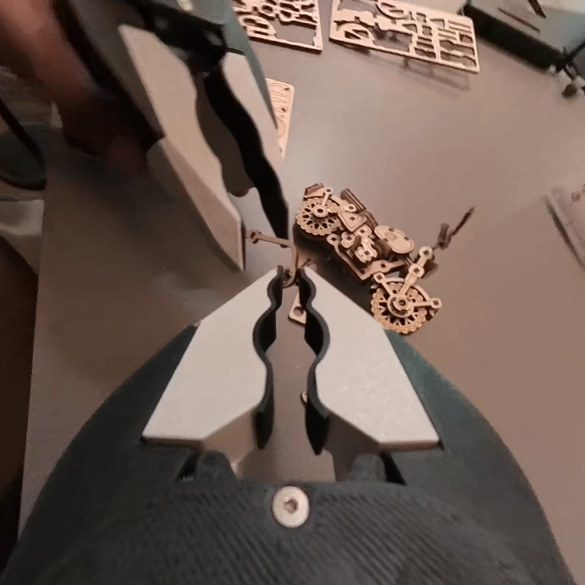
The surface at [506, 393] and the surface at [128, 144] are 28.8 cm apart.
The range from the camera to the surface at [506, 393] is 22.1 cm.
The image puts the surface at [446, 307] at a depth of 23.6 cm.
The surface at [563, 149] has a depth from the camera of 34.0 cm.
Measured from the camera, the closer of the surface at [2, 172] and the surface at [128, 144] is the surface at [128, 144].
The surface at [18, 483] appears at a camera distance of 15.4 cm.
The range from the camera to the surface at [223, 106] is 15.8 cm.
